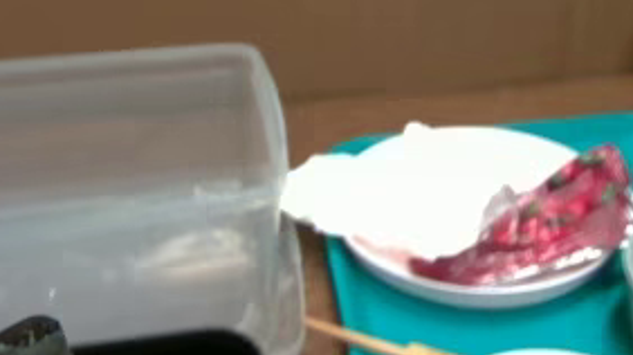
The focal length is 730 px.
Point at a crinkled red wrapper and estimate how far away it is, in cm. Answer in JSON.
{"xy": [564, 221], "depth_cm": 41.3}
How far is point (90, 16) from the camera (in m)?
0.571
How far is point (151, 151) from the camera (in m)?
0.474
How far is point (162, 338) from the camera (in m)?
0.321
